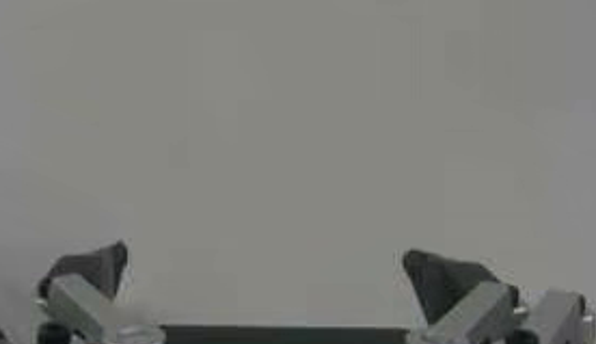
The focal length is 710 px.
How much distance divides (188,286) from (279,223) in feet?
0.381

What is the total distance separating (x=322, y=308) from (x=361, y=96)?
21.2 centimetres

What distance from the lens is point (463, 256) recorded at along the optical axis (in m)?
0.693

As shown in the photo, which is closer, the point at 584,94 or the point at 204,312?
the point at 584,94

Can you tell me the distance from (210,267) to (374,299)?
164 mm

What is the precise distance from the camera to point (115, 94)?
0.704 m

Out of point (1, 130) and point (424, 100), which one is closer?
point (424, 100)

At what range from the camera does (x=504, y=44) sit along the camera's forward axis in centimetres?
64.5

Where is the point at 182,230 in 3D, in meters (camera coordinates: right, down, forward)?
(-0.118, 0.057, 0.724)

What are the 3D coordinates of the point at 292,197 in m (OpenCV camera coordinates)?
(-0.007, 0.024, 0.703)

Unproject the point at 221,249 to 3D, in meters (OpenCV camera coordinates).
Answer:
(-0.078, 0.076, 0.723)

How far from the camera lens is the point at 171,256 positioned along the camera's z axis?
731 mm

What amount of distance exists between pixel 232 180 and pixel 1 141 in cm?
25.3

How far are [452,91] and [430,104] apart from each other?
23 millimetres

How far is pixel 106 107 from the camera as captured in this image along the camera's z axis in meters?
0.708

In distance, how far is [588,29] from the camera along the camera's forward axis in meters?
0.632

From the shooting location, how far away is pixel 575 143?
657 millimetres

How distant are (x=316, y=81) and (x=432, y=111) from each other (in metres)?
0.111

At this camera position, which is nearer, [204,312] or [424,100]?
[424,100]

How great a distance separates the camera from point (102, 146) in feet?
2.355

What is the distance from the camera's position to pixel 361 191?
27.27 inches
